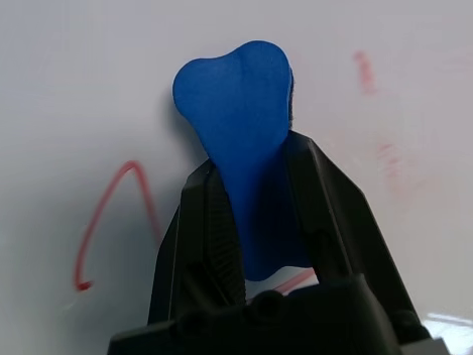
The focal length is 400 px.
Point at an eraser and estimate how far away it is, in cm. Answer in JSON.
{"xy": [237, 138], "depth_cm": 12.5}
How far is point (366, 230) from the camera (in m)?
0.085
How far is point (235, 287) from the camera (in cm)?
9.8
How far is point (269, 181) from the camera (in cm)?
12.6
